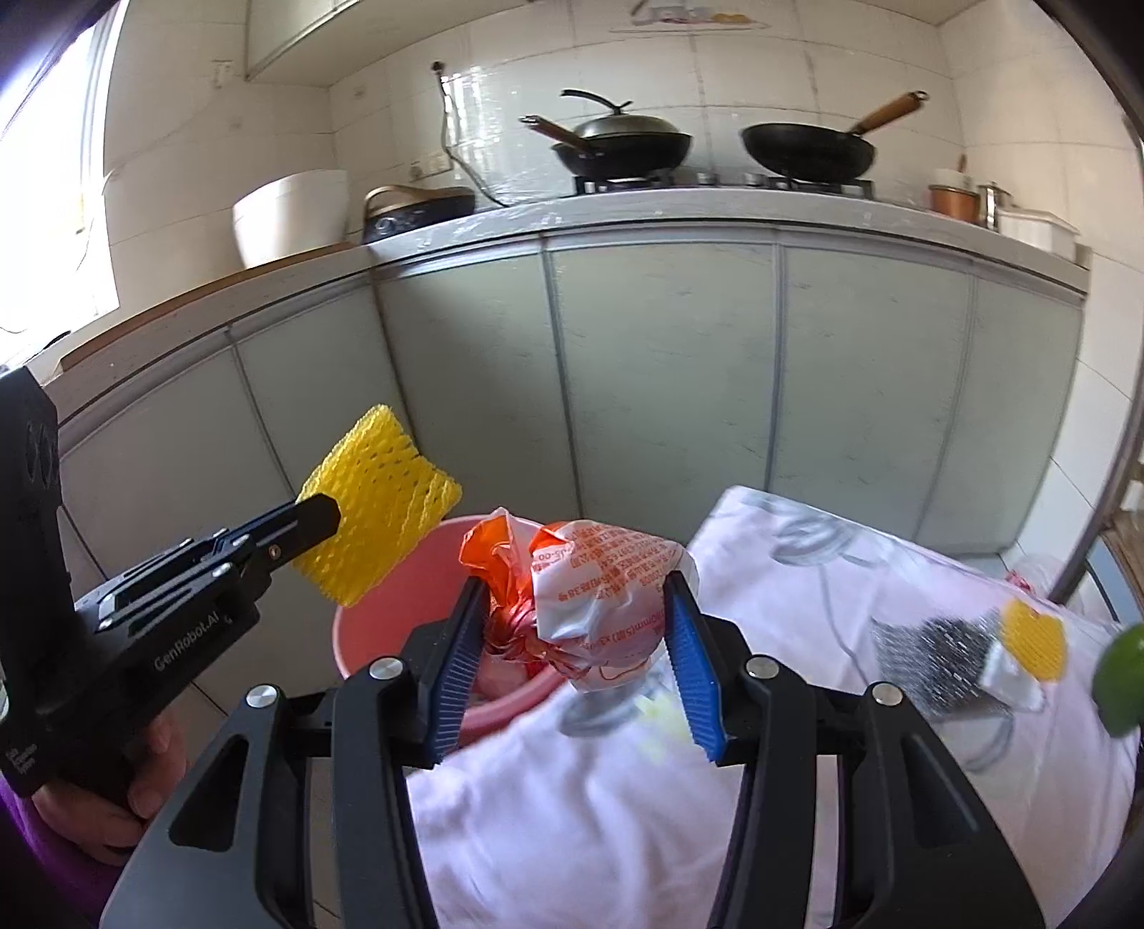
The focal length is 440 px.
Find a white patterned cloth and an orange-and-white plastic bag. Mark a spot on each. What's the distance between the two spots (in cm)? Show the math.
White patterned cloth: pixel (605, 824), depth ≈ 19.0 cm
Orange-and-white plastic bag: pixel (578, 594), depth ≈ 10.4 cm
Difference in the image plane ≈ 16.9 cm
Depth difference = 19.0 - 10.4 = 8.6 cm
Total distance = √(difference in the image plane² + depth difference²) = √(16.9² + 8.6²) = 19.0 cm
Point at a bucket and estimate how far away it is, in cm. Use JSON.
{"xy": [419, 592], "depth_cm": 42.8}
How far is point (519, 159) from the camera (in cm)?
107.5
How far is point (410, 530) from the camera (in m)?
0.181
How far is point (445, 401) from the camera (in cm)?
92.5
